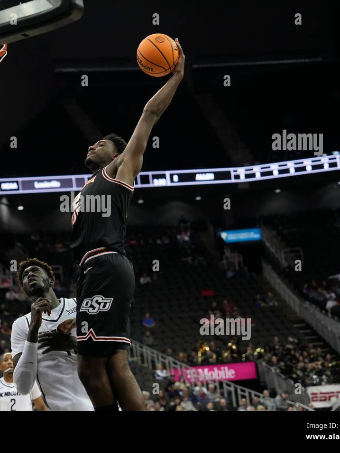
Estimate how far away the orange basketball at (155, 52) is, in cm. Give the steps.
Edges: (157, 33), (157, 77)
Real size ≈ 28.0 cm
Size in the image = 77 - 33 = 44 px
Focal length ≈ 720 px
Distance from the camera = focal length * real size / size in the image = 720 * 28.0 / 44 = 458.2 cm
